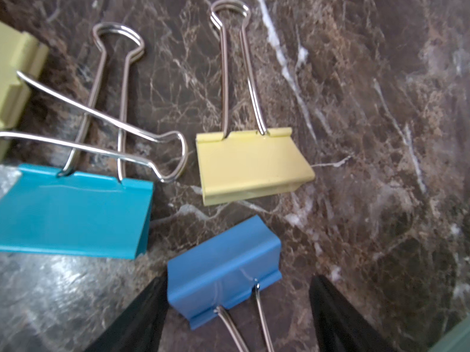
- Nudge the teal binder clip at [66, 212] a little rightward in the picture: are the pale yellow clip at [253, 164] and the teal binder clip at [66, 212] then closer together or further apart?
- closer together
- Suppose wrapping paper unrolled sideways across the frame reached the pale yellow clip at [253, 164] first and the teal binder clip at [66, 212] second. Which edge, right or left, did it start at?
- right
